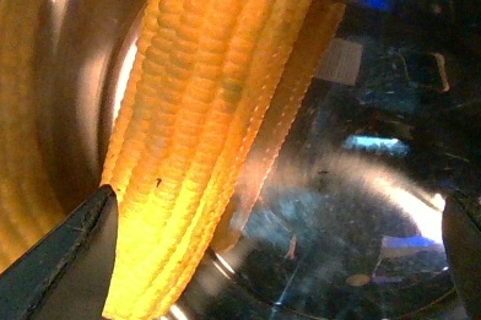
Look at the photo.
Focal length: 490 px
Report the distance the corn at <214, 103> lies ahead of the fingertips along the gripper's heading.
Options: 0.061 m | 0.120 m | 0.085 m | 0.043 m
0.061 m
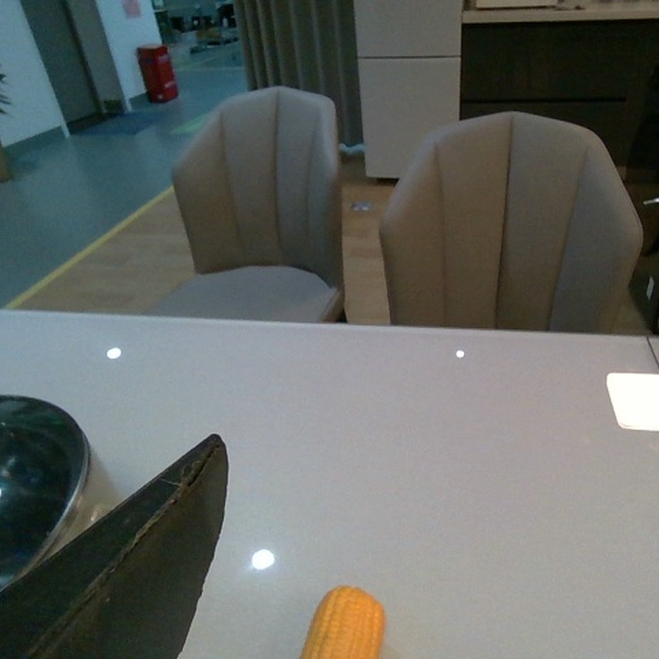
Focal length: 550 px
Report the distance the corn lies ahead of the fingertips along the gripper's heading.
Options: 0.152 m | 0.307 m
0.152 m
